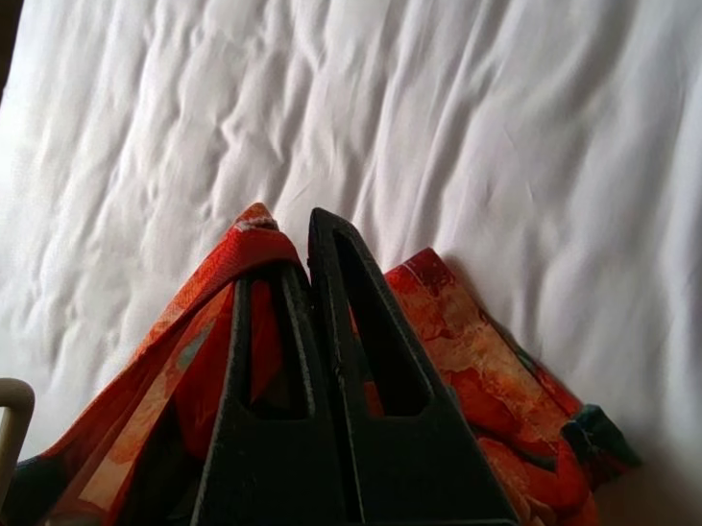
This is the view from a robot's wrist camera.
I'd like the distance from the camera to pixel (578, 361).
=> approximately 0.32 m
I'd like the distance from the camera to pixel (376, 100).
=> approximately 0.39 m
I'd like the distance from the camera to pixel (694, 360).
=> approximately 0.29 m
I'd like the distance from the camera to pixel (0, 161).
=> approximately 0.63 m
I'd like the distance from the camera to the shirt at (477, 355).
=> approximately 0.33 m
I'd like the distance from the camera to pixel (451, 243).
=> approximately 0.36 m
